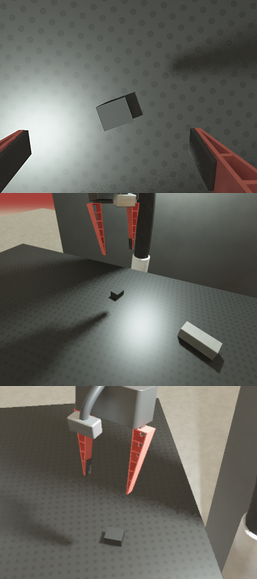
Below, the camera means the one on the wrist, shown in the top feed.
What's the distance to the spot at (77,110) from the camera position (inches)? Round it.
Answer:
~11 in.
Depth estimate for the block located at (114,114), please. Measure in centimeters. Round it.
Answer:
~27 cm.
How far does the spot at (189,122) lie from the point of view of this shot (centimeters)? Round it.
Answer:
~29 cm.
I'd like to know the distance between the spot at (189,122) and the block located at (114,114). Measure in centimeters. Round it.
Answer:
~10 cm.
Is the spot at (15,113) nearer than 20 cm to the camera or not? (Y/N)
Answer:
N.
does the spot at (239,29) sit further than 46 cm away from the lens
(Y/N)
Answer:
N.
